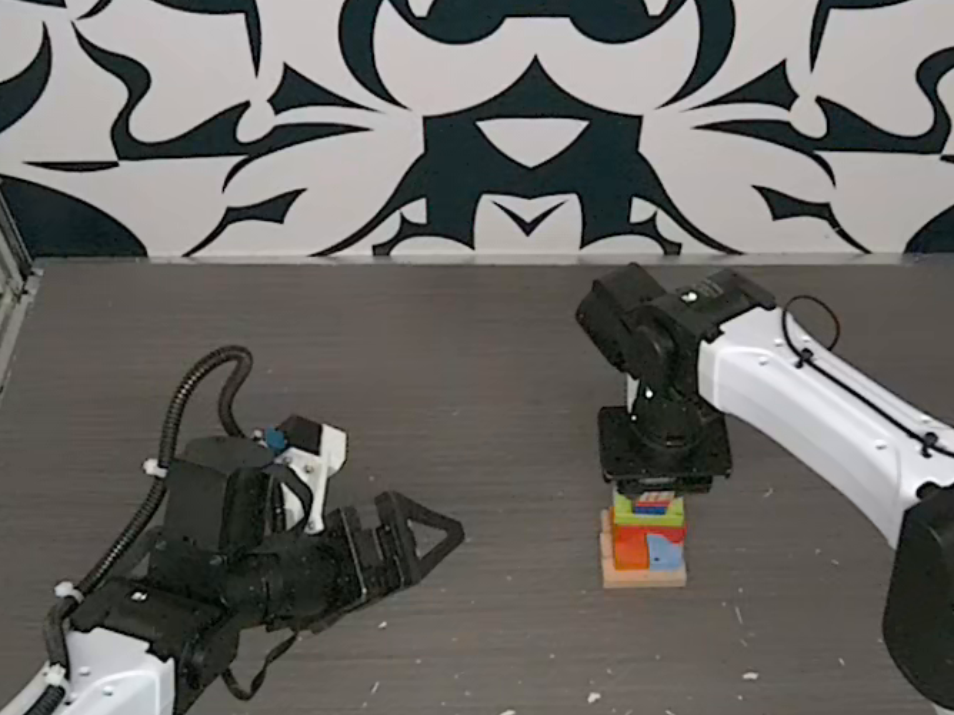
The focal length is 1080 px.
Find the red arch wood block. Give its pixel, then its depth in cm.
(631, 545), 97.1 cm
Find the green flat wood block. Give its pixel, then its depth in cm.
(624, 510), 94.1 cm
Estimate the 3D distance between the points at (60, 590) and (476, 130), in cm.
68.7
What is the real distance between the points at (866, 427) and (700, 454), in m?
0.257
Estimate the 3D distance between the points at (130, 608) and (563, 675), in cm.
43.0
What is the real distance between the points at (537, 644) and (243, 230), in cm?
59.8
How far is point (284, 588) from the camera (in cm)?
71.5
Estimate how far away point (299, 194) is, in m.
1.217
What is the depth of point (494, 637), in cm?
94.9
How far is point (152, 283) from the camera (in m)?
1.278
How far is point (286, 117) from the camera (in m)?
1.139
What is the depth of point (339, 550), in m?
0.739
